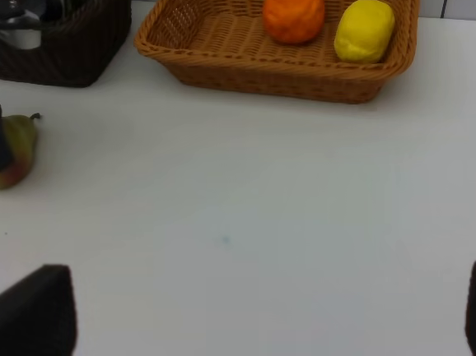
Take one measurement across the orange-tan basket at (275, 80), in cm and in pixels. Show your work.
Actual size ≈ 29.8 cm
Edge pixels: (142, 24), (416, 40)
Apparent size = √((416 − 142)² + (40 − 24)²) = 274 px
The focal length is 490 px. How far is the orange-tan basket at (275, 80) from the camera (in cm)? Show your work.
Depth = focal length × actual size ÷ apparent size = 490 × 29.8 ÷ 274 = 53.3 cm
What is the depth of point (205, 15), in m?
0.663
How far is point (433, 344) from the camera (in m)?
0.366
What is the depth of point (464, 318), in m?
0.377
